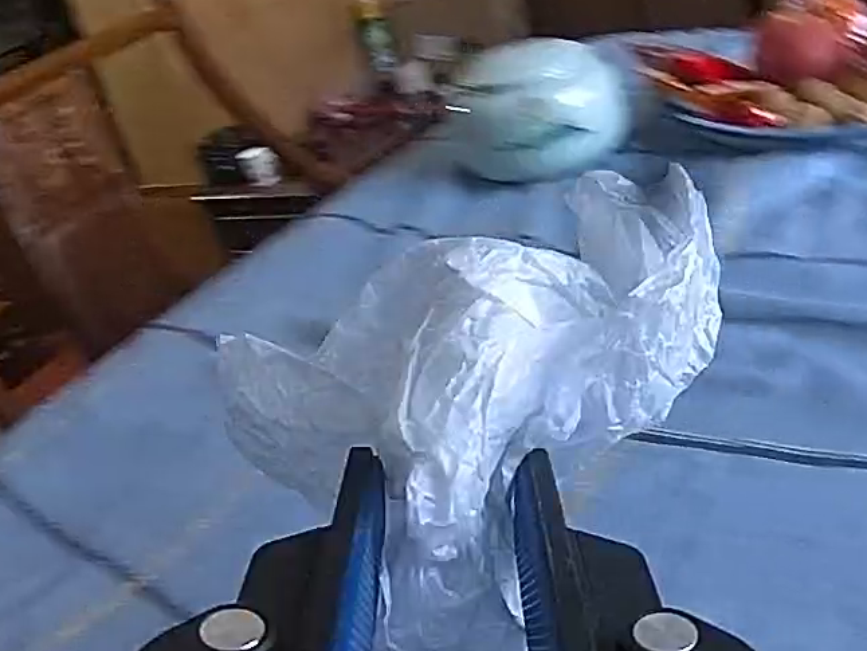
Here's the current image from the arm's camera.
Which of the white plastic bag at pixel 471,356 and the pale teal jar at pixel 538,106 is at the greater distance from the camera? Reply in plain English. The pale teal jar is deeper.
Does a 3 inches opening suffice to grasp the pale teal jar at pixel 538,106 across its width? no
